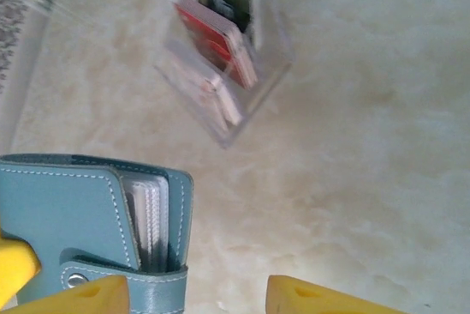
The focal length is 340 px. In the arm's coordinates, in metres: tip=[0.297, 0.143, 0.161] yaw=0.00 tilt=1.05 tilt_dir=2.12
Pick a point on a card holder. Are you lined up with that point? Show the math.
Card holder: pixel (68, 208)
Spot straight below the gripper: (370, 295)
Error right in the picture ≈ -0.056 m
Error up in the picture ≈ 0.032 m
Picture right, in the arm's axes = (cos(yaw), sin(yaw)) = (cos(0.00), sin(0.00)) = (1.000, 0.000)
Picture up, in the arm's axes = (-sin(yaw), cos(yaw)) = (0.000, 1.000)
Move = error right × picture right + error up × picture up = -0.056 × (1.000, 0.000) + 0.032 × (0.000, 1.000) = (-0.056, 0.032) m
Goal = tip + move = (0.297, 0.143) + (-0.056, 0.032) = (0.241, 0.175) m
Distance to move = √((-0.056)² + 0.032²) = 0.064 m
Lined up (within 0.02 m)? 0.064 ≥ 0.02, so no
